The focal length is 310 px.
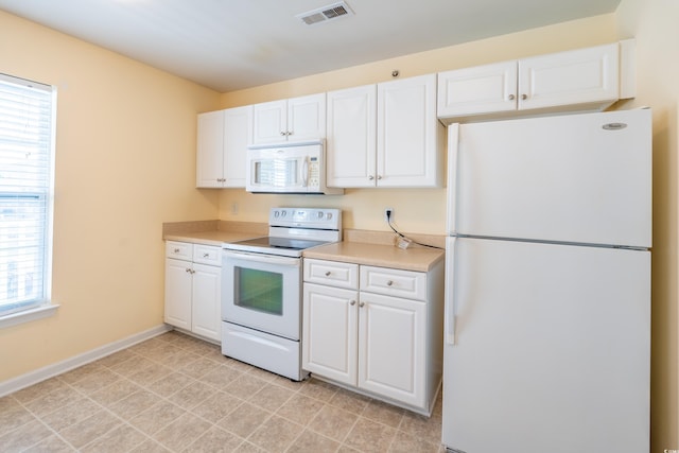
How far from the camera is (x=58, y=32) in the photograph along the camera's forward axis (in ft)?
7.16

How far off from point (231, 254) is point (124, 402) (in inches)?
44.7

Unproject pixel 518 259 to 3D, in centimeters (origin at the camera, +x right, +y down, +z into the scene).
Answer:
(82, 15, 142)

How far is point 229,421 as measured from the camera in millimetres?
1807

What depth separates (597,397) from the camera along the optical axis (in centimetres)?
130

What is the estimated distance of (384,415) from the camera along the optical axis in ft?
6.21

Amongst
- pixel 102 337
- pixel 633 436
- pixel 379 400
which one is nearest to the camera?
pixel 633 436

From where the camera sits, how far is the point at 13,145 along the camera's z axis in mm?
2031

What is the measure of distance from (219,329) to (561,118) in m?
2.70

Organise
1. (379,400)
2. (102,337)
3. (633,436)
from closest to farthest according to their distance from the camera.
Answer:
(633,436)
(379,400)
(102,337)

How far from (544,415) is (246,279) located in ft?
6.55

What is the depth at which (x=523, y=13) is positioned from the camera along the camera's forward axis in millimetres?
1914

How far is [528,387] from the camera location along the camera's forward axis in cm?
141

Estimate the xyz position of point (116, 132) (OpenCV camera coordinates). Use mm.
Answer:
(-1835, -776, 2551)

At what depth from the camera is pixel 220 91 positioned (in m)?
3.41

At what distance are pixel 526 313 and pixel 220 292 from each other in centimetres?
221

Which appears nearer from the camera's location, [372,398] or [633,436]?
[633,436]

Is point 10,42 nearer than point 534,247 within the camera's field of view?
No

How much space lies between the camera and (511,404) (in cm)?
144

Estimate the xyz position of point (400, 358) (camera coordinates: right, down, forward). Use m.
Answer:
(0.36, 0.78, 1.84)

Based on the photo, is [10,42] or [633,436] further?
[10,42]

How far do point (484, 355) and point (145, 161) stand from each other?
118 inches

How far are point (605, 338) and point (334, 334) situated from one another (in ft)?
4.56
